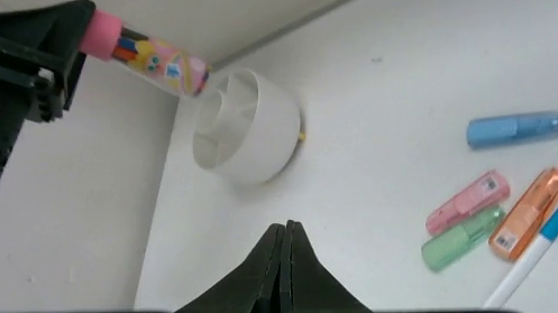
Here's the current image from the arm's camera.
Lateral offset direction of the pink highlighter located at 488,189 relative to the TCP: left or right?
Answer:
right
